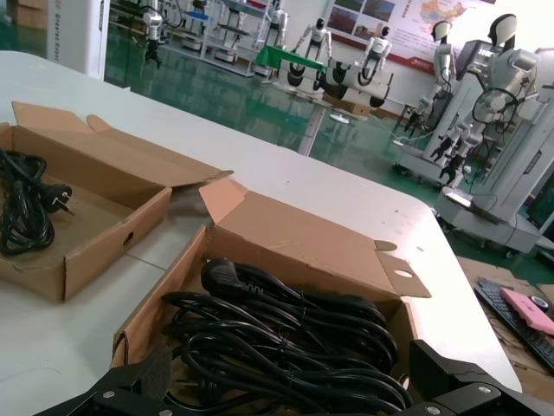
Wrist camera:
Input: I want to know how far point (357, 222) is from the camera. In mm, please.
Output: 618
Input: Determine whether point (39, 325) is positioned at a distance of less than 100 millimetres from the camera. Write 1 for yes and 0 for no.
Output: 0
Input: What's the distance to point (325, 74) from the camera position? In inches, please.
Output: 65.0
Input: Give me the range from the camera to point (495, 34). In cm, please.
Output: 177.0
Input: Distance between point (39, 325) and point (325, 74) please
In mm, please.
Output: 1623
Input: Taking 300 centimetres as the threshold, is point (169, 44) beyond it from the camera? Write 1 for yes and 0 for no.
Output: 1
